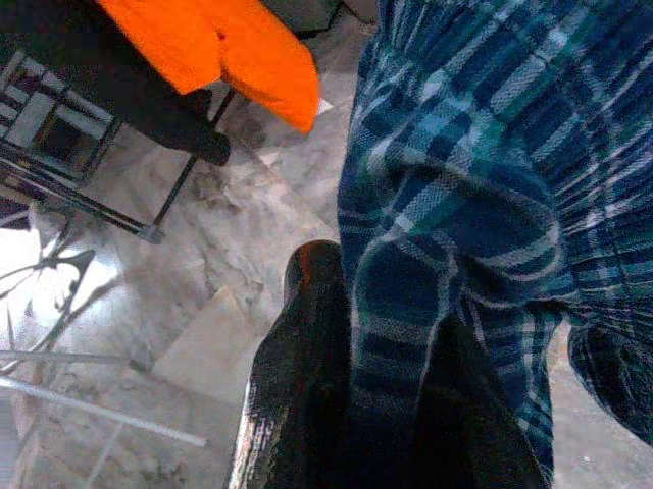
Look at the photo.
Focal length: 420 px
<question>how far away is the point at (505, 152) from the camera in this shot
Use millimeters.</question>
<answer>In camera coordinates, the point at (505, 152) has a depth of 63 millimeters.</answer>
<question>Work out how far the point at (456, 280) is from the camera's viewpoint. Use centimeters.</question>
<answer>Looking through the camera, the point at (456, 280) is about 6.1 centimeters away.</answer>
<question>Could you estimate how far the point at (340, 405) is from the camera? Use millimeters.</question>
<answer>Seen from the camera, the point at (340, 405) lies at a depth of 57 millimeters.</answer>
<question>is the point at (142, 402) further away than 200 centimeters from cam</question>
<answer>No.</answer>
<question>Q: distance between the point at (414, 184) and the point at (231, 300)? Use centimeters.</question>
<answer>As the crow flies, the point at (414, 184) to the point at (231, 300) is 103.8 centimeters.</answer>
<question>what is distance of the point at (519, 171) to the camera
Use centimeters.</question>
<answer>The point at (519, 171) lies at roughly 6.2 centimeters from the camera.</answer>
